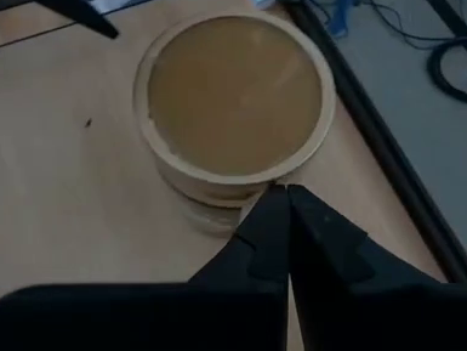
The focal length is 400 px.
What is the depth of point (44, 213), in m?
0.346
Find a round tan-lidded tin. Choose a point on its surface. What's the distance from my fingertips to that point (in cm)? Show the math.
Where the fingertips would meet: pixel (287, 200), depth ≈ 10.9 cm
Round tan-lidded tin: pixel (234, 90), depth ≈ 13.2 cm
Ahead = object depth - fingertip depth = 13.2 - 10.9 = 2.3 cm
Right of the fingertips ≈ -1.6 cm
Down from the fingertips ≈ -3.3 cm
Straight-line distance = sqrt(ahead^2 + right^2 + down^2) = sqrt(2.3^2 + (-1.6)^2 + (-3.3)^2) = 4.3 cm
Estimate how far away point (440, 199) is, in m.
1.195
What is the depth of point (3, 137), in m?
0.371
